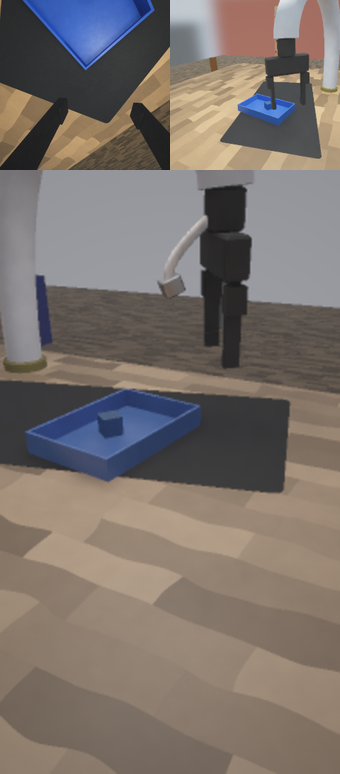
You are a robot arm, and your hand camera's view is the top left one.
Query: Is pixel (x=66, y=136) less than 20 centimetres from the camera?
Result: No
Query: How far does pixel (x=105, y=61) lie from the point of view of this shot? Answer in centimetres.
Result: 18.5
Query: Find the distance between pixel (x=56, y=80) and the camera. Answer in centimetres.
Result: 21.4
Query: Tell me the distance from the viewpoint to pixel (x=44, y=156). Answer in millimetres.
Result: 351
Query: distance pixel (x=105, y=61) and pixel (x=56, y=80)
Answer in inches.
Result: 5.1
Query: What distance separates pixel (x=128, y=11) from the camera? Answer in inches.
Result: 5.6
